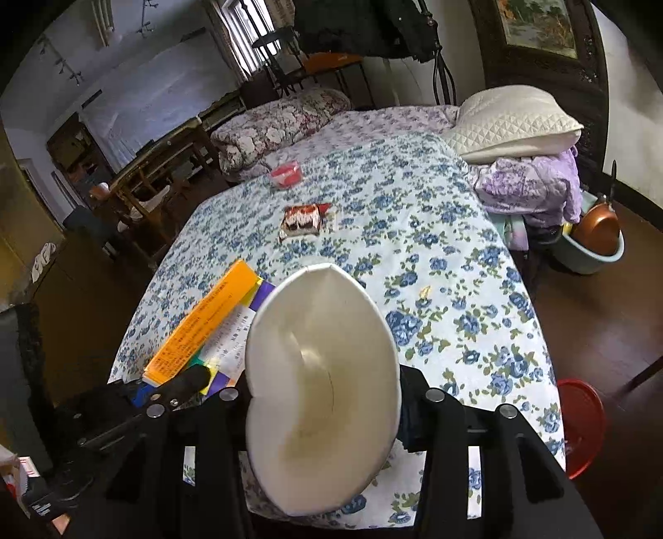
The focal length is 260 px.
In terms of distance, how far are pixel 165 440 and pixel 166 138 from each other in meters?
2.089

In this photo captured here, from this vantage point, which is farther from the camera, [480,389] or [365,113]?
[365,113]

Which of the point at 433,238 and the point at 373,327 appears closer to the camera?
the point at 373,327

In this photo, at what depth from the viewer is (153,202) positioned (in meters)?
1.233

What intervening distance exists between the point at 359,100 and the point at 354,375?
6.569ft

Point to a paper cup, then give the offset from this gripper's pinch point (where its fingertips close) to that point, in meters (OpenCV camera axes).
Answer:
[321,373], offset (-0.005, -0.002, -0.037)

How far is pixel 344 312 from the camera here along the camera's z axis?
9.6cm

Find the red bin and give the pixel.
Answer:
(579, 427)

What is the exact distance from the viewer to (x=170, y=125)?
2.224 metres

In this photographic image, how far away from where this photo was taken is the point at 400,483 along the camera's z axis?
0.106m

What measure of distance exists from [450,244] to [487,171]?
351mm

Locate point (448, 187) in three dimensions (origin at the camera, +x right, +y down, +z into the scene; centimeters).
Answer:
(12.6, -10.5, 24.8)

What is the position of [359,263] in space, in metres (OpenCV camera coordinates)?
(0.022, -0.017, 0.221)

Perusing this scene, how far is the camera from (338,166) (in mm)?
371

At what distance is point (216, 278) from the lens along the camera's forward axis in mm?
285

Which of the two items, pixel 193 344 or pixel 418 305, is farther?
pixel 418 305

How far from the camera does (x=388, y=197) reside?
0.886 ft

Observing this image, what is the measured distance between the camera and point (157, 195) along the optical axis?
133.2cm

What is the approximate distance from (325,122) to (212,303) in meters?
1.472
